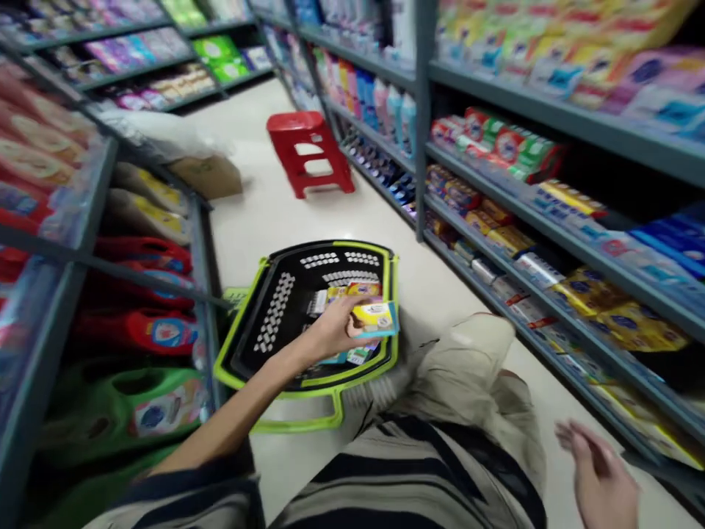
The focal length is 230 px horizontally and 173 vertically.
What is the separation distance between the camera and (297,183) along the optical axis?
144.7 centimetres

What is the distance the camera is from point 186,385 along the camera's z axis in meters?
0.78

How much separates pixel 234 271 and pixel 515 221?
1559 millimetres

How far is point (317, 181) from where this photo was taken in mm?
1466

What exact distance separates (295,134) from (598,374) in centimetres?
170.4

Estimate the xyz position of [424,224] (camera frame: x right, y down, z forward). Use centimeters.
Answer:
(31.8, -23.5, 95.9)

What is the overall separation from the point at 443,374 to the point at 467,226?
527 mm

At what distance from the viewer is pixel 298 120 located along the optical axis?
1229mm

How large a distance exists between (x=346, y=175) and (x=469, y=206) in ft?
3.23

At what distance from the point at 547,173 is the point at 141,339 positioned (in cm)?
114.7

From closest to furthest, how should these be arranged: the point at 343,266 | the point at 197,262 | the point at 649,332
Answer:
the point at 649,332 → the point at 343,266 → the point at 197,262

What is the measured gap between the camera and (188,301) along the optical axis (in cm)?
96.2

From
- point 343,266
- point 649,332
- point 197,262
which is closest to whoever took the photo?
point 649,332

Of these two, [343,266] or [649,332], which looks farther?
[343,266]

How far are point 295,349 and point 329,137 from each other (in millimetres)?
1431

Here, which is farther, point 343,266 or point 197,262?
point 197,262

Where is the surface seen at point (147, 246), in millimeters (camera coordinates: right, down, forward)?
(-738, -90, 1116)

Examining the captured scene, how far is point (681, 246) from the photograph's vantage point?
205 mm

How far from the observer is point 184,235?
3.966ft

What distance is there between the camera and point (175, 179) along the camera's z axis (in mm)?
1501

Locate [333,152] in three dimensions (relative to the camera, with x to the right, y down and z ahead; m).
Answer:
(-0.086, -0.806, 1.322)

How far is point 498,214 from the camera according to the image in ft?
1.76
